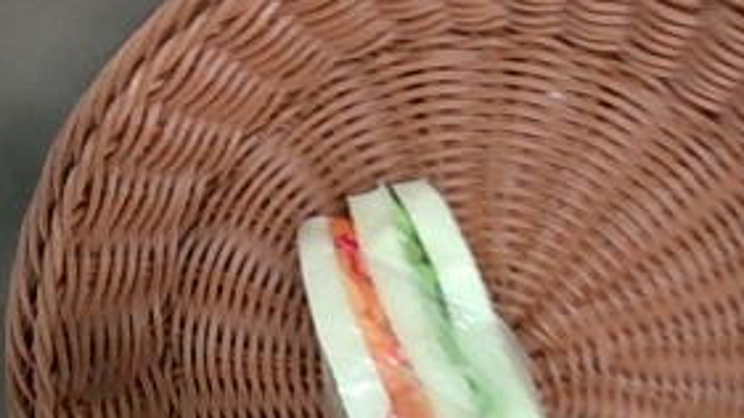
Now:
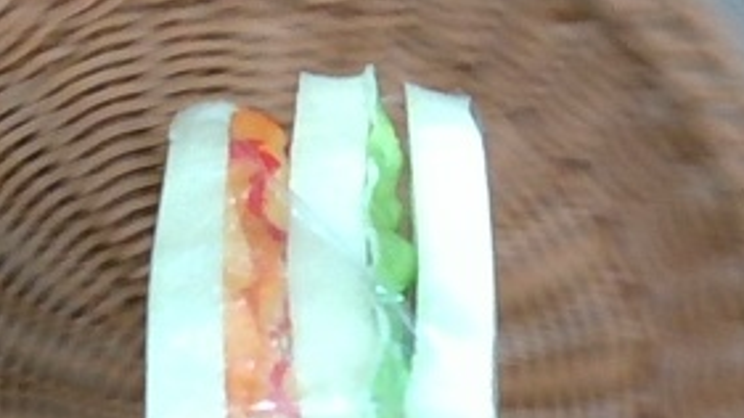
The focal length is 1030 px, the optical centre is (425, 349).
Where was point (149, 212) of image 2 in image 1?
hidden
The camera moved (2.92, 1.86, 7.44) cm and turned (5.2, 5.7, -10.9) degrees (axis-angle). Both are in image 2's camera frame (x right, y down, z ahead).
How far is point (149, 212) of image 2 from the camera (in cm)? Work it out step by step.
In image 1: hidden, so can't triangulate
Depth ≈ 26.7 cm
